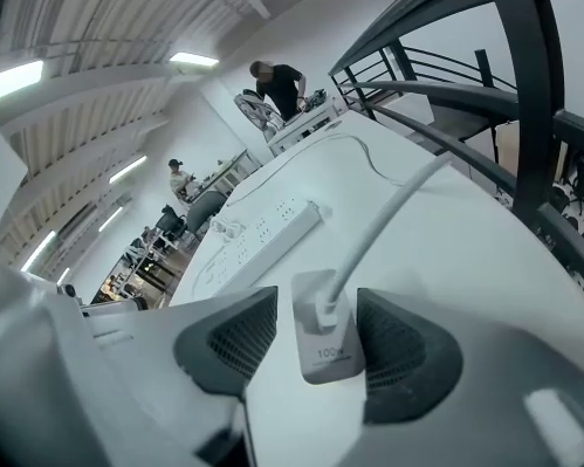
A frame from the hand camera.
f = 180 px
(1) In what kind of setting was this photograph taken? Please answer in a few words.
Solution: An indoor workshop or open workspace
(2) Where along the depth axis is the spot at (228, 214), counting from the camera?
Solution: 55.9 cm
(3) i need the depth for the white charger at (324, 343)
Solution: 8.5 cm
(4) How long would a straight line from the white charger at (324, 343) to the spot at (228, 214) be?
Solution: 53.3 cm
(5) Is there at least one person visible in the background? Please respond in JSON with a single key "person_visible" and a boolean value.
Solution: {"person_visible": true}
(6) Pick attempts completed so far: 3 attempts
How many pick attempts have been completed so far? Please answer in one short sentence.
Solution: So far, 3 attempts have been completed.
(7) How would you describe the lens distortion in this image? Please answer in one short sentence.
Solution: The image shows strong wide-angle distortion, with straight structures appearing curved.
